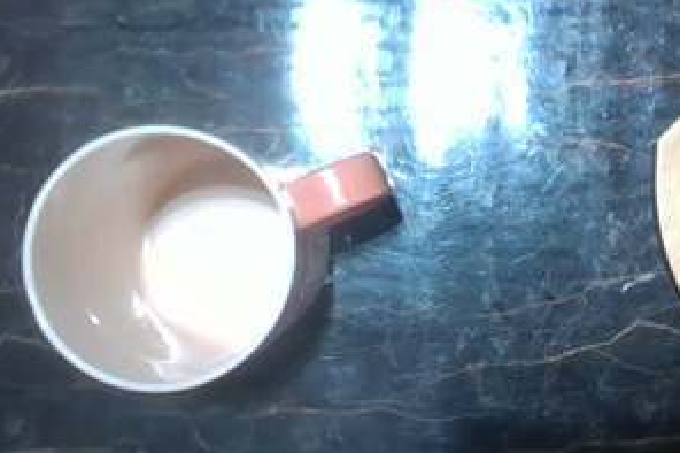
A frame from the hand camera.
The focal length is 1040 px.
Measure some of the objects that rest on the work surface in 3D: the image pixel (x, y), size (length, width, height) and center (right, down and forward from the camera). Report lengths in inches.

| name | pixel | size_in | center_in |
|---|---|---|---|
| white mug | [157, 258] | [4.2, 3.3, 3.9] | [-1.7, 0.2, 14.9] |

